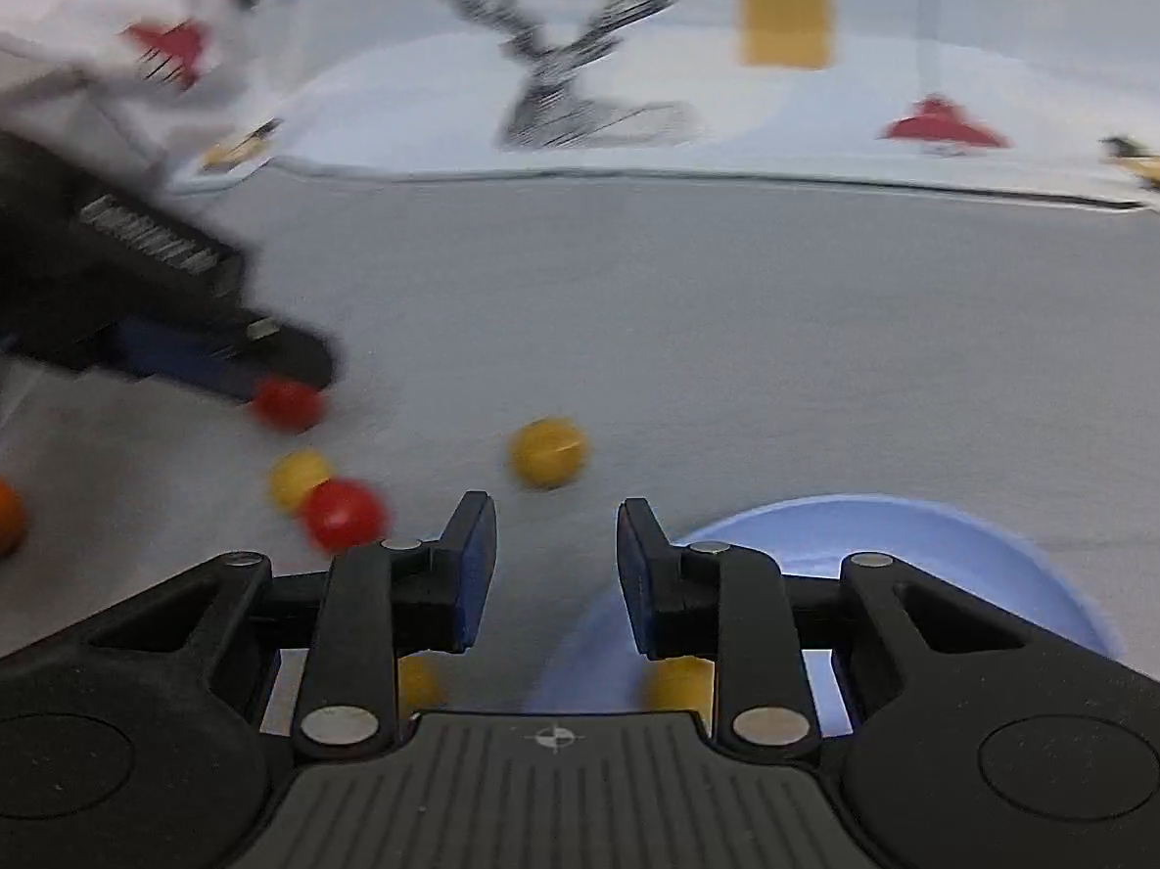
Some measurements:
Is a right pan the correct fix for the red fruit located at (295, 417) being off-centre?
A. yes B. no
B.
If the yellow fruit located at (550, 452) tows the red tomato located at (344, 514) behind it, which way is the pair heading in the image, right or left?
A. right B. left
A.
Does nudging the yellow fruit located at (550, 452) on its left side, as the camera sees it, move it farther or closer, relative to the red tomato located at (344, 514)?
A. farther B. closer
A.
